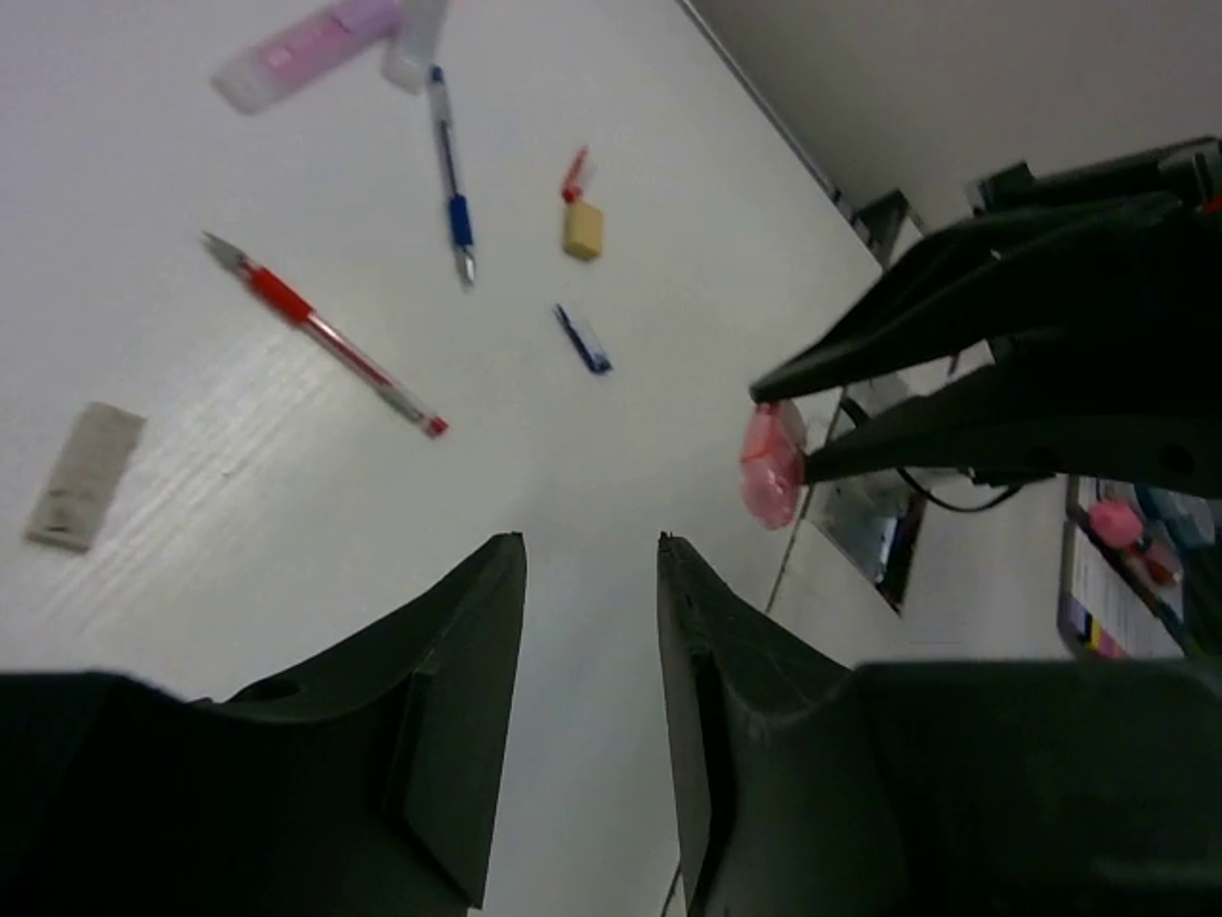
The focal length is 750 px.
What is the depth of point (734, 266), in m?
0.576
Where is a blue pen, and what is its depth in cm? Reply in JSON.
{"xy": [461, 220], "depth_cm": 41.7}
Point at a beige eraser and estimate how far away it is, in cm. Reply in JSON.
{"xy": [583, 218], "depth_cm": 47.4}
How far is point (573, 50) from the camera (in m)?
0.521
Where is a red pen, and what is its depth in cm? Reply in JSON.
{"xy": [260, 281], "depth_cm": 34.0}
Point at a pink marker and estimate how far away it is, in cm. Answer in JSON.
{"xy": [270, 71], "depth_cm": 36.8}
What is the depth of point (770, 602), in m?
0.508
